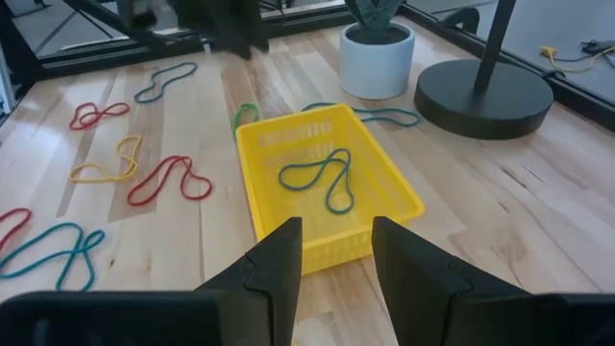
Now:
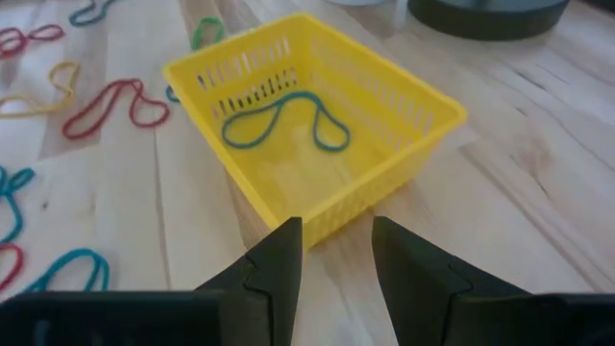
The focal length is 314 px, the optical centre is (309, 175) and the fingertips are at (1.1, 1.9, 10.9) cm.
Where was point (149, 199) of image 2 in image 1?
[194, 263]
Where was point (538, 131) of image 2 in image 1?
[516, 225]
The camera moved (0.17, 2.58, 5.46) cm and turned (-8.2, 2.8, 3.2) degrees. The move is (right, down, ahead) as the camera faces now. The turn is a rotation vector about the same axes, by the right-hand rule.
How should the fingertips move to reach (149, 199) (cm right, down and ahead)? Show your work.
Match in image 1: (194, 263)
Lens distortion: small
Corrected for the turn = (194, 263) rotated by (8.2, -2.8, -3.2) degrees = (184, 224)
Shift in x = 184 − 149 = 35 px
Pixels from centre = 184 − 309 = -125 px
Depth = (focal length × move right − pixels from centre × move ahead) ÷ shift = (314 × 0.17 − (-125) × 5.46) ÷ 35 = (53.38 − (-682.5)) ÷ 35 = 735.88 ÷ 35 = 21.0 cm
Right of the camera = (x − centre x) × depth ÷ focal length = (149 − 309) × 21.0 ÷ 314 = -10.7 cm
Down from the camera = (y − centre y) × depth ÷ focal length = (199 − 175) × 21.0 ÷ 314 = 1.6 cm
From the fingertips = (right, down, depth) − fingertips = (-10.7, 1.6, 21.0) − (1.1, 1.9, 10.9) = (-11.8, -0.3, 10.1) cm
Would the fingertips close on that exact spot? no
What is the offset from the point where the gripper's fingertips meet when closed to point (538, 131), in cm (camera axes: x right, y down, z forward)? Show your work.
Match in image 1: (516, 225)
Lens distortion: small
Corrected for the turn = (516, 225) rotated by (8.2, -2.8, -3.2) degrees = (494, 168)
Shift in x = 494 − 538 = -44 px
Pixels from centre = 494 − 309 = 185 px
Depth = (focal length × move right − pixels from centre × move ahead) ÷ shift = (314 × 0.17 − 185 × 5.46) ÷ (-44) = (53.38 − 1010.1) ÷ (-44) = -956.72 ÷ (-44) = 21.7 cm
Right of the camera ≈ 16.0 cm
Down from the camera ≈ -3.1 cm
From the fingertips = (right, down, depth) − fingertips = (16.0, -3.1, 21.7) − (1.1, 1.9, 10.9) = (14.9, -5.0, 10.8) cm
Would the fingertips close on that exact spot? no
